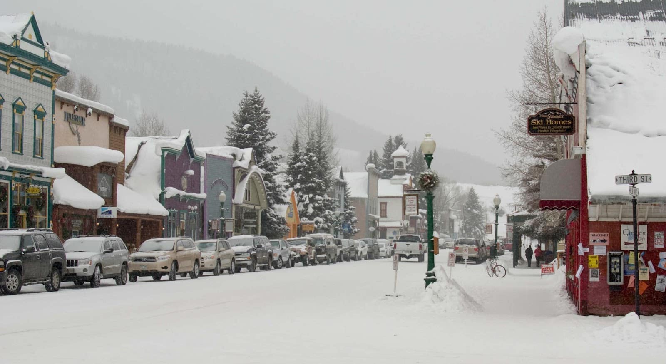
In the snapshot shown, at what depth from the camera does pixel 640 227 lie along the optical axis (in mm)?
17688

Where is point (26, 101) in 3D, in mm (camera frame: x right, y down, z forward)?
(-13101, -3438, 34344)

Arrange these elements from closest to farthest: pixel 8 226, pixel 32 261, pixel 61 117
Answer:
pixel 32 261 → pixel 8 226 → pixel 61 117

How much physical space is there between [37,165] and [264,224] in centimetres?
3326

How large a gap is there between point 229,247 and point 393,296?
60.8 ft

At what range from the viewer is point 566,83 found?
21.6 meters

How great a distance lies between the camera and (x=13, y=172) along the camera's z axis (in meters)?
32.4

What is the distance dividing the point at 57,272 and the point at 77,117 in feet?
57.9

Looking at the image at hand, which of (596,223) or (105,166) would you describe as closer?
(596,223)

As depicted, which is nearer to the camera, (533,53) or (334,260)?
(533,53)

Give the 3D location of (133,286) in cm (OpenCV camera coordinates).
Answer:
(-674, 353, 2711)

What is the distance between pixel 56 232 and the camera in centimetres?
3656

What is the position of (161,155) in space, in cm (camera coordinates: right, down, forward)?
(-1060, -162, 4953)

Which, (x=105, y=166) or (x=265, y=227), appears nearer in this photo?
(x=105, y=166)

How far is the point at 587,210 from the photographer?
18.0 meters

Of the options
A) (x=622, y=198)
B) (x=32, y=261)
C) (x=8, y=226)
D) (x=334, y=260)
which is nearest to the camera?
(x=622, y=198)

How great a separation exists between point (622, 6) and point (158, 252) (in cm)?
1852

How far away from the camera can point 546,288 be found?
29.7 metres

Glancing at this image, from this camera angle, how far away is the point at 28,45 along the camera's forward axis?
34188 millimetres

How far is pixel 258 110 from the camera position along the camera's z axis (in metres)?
64.8

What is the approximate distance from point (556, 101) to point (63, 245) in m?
20.9

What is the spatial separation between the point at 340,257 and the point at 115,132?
20.0 m

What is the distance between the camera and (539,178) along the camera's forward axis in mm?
38969
